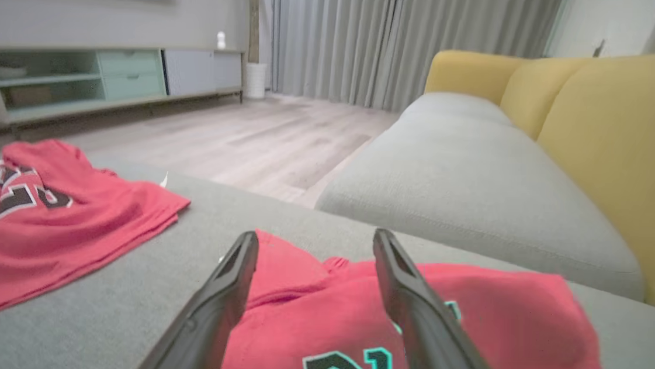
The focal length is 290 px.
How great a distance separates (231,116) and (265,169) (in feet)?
3.952

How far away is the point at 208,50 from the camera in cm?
243.0

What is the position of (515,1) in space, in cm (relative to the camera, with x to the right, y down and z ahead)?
(172.2, -167.8, 285.1)

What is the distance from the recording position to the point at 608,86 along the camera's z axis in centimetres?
84.9

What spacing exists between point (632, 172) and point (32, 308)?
95.1cm

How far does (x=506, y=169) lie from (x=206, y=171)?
4.006ft

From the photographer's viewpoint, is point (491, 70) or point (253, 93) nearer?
point (491, 70)

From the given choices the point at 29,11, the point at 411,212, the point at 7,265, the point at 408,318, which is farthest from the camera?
the point at 29,11

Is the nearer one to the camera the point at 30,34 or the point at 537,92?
the point at 537,92

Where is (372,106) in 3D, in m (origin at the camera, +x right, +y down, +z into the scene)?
(0.533, -0.930, 3.617)

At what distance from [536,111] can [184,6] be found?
2737 mm

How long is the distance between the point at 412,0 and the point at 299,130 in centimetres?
200.2

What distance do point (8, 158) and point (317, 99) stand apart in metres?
3.618

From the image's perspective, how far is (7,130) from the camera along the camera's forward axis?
5.060 feet

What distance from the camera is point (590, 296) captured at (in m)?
0.303

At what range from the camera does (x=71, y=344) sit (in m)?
0.170

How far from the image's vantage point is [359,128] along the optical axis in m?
2.521

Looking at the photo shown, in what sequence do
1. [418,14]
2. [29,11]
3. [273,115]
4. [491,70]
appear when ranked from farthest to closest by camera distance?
[418,14], [273,115], [491,70], [29,11]

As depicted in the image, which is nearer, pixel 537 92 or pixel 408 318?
pixel 408 318

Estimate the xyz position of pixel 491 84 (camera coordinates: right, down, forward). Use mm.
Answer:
(1252, -761, 2350)

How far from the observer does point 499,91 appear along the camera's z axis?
2.332 meters

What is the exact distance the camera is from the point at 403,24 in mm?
3254

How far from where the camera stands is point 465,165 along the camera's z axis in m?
0.657
